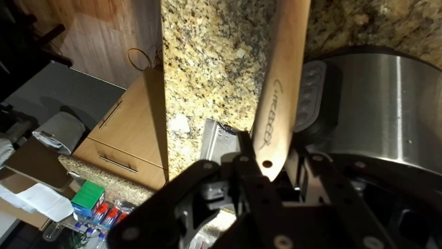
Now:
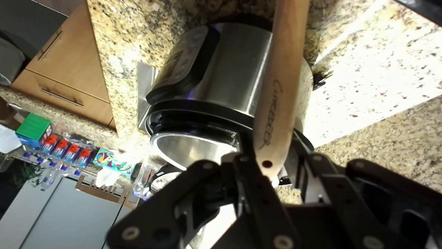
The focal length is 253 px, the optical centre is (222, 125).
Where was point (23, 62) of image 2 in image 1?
[83, 133]
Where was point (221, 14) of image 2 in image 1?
[324, 51]
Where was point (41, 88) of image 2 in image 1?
[99, 155]
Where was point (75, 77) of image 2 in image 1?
[131, 143]
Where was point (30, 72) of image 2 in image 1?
[91, 140]
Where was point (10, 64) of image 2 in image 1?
[72, 135]
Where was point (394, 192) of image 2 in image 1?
on the gripper
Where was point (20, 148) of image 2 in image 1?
[71, 217]
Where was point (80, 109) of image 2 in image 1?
[134, 175]
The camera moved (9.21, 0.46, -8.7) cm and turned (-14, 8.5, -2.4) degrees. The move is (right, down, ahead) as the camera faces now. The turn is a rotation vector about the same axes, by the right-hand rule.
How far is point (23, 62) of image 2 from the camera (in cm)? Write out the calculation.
Match in image 1: (83, 133)
Lens distortion: small
Without the rotation = (83, 133) rotated by (14, -8.5, 2.4) degrees = (26, 60)
Disparity in x = 26 - 23 = 3 px, too small to triangulate
Estimated depth ≈ 272.5 cm
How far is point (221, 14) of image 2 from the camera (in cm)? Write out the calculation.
Match in image 1: (324, 51)
Lens distortion: small
Without the rotation = (324, 51) rotated by (14, -8.5, 2.4) degrees = (295, -13)
Disparity in x = 295 - 221 = 74 px
Pixels from centre = 295 - 222 = 73 px
Depth = (focal length · move right - pixels from centre · move ahead) / disparity = (253 · 9.21 - 73 · (-8.7)) / 74 = (2330.13 - (-635.1)) / 74 = 2965.23 / 74 = 40.1 cm
